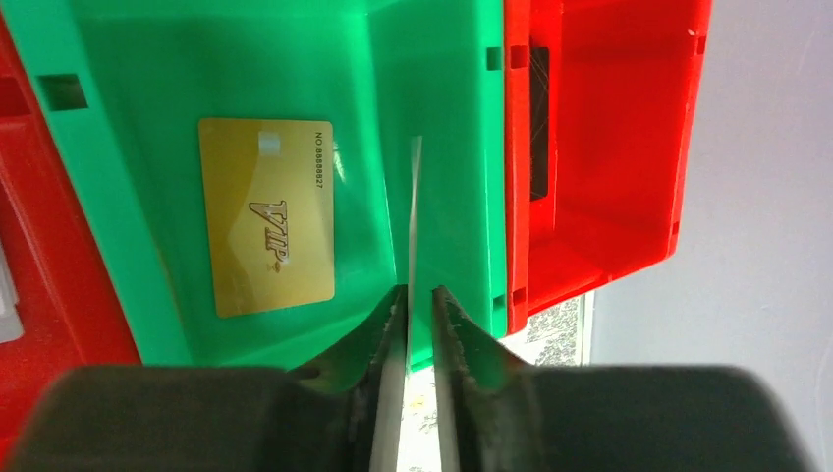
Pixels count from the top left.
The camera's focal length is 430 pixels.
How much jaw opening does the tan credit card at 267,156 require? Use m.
approximately 0.05m

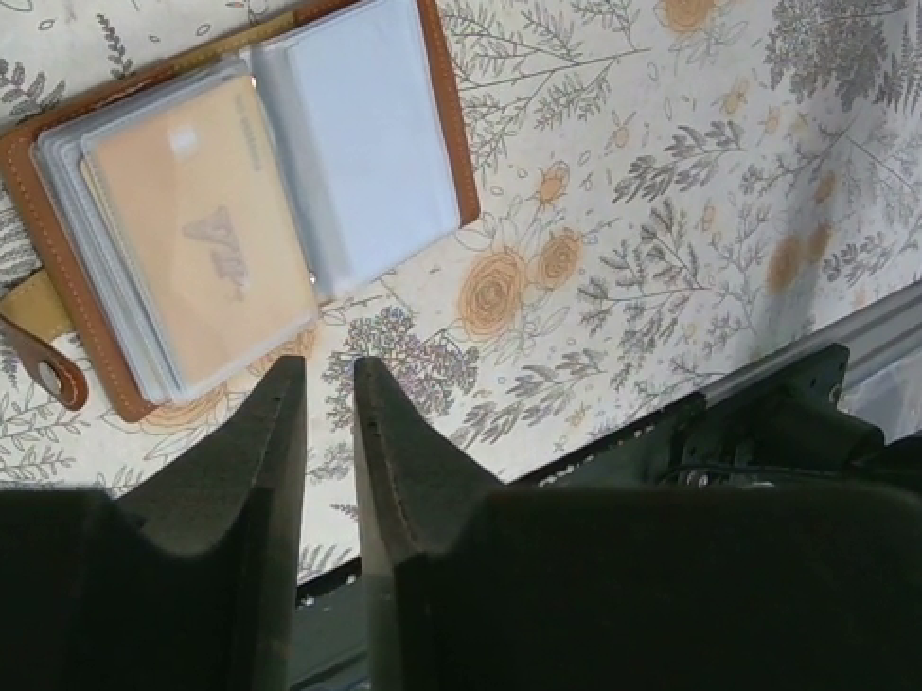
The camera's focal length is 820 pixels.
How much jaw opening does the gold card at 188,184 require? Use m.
approximately 0.06m

